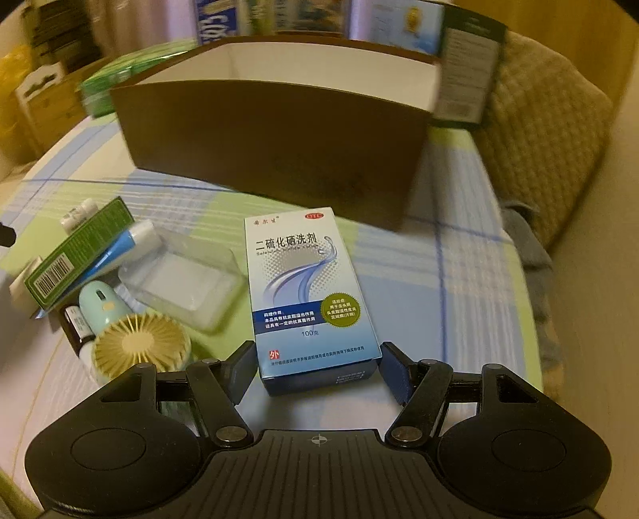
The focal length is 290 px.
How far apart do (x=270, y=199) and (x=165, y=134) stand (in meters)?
0.138

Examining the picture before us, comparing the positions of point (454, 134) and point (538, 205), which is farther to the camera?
point (538, 205)

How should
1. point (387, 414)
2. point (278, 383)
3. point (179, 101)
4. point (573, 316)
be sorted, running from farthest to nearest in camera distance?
point (573, 316), point (179, 101), point (387, 414), point (278, 383)

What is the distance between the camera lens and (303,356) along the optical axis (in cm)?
13.0

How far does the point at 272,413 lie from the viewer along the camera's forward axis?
16.7 centimetres

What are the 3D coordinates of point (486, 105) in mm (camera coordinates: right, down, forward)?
(273, -277, 369)

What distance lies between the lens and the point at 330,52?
0.345 metres

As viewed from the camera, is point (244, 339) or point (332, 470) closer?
point (332, 470)

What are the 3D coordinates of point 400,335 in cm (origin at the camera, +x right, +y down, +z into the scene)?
(5.8, 4.1, 20.2)

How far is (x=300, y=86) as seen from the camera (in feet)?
0.596

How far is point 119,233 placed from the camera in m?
0.216

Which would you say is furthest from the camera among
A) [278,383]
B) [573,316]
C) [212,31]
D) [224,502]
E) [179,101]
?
[573,316]

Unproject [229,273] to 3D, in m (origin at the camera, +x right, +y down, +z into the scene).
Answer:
(-0.070, -0.003, 0.230)

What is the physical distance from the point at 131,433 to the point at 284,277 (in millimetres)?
113

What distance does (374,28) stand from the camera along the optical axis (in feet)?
1.399

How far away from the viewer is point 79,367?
16.9cm

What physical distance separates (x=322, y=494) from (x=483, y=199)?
13.64 inches

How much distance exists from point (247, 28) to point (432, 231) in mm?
462

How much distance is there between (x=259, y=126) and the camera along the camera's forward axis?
8.73 inches

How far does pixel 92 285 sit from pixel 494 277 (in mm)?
335

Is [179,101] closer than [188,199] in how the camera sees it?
Yes

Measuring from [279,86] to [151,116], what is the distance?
161 millimetres

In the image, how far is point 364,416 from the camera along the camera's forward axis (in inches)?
6.59
